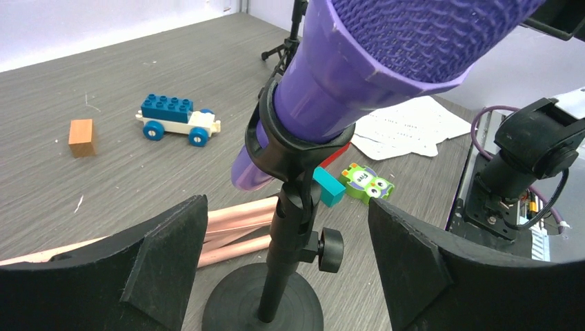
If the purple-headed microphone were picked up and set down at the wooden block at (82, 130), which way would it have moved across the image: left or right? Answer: left
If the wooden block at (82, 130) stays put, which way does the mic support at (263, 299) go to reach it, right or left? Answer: left
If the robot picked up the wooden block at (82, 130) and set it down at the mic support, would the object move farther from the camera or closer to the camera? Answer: closer
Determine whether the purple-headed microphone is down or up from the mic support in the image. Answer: up
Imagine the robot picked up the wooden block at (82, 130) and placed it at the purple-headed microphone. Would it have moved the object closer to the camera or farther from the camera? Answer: closer
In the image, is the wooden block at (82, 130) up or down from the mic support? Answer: up
